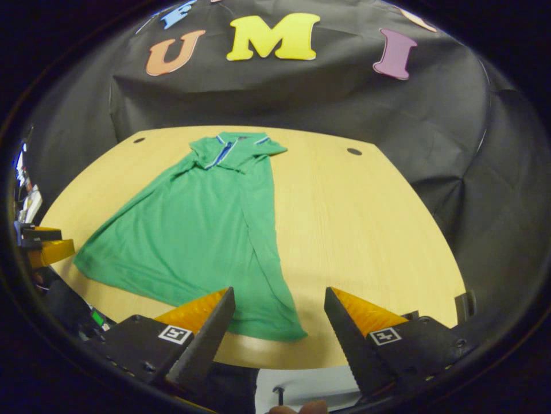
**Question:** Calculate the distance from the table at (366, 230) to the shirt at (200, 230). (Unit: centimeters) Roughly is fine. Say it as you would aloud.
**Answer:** Twenty-eight centimetres

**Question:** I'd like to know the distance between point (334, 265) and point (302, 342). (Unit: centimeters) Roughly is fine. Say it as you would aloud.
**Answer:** Thirteen centimetres

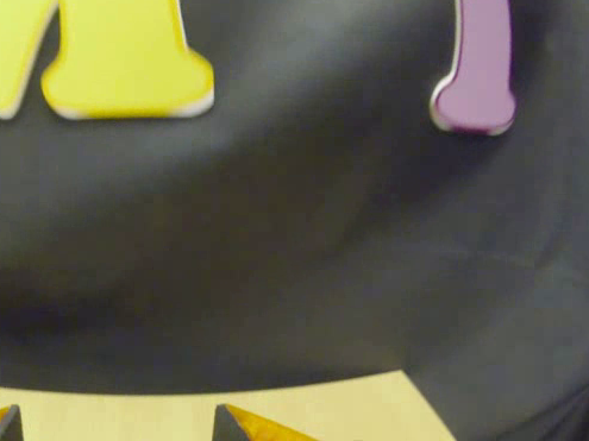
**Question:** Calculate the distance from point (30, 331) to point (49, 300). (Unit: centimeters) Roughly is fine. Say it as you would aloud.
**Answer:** Six centimetres

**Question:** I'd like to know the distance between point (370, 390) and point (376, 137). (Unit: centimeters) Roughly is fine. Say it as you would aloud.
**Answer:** Thirty-five centimetres

